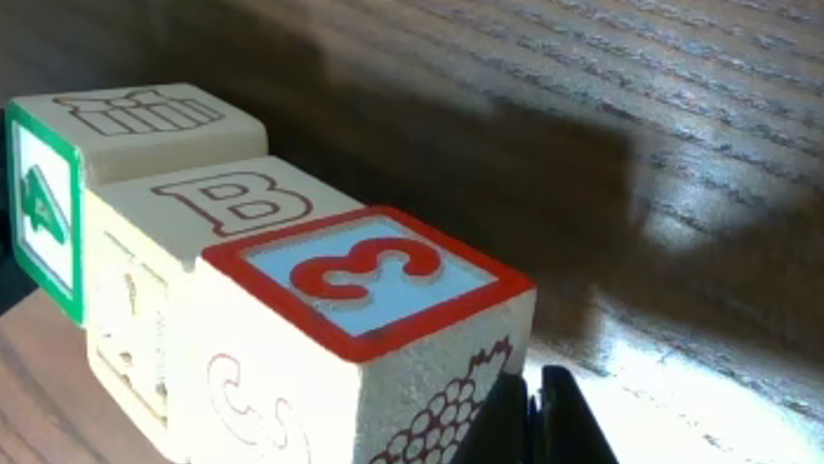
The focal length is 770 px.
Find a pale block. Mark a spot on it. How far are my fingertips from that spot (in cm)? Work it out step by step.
Where the fingertips would meet: at (514, 437), depth ≈ 9.5 cm
Pale block: at (111, 135), depth ≈ 11.8 cm
Forward = object depth - fingertip depth = 11.8 - 9.5 = 2.3 cm
Right of the fingertips ≈ -6.2 cm
Down from the fingertips ≈ -3.8 cm
Straight-line distance = √(forward² + right² + down²) = √(2.3² + (-6.2)² + (-3.8)²) = 7.6 cm
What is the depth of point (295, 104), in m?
0.14
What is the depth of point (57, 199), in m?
0.12
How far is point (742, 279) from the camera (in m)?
0.10
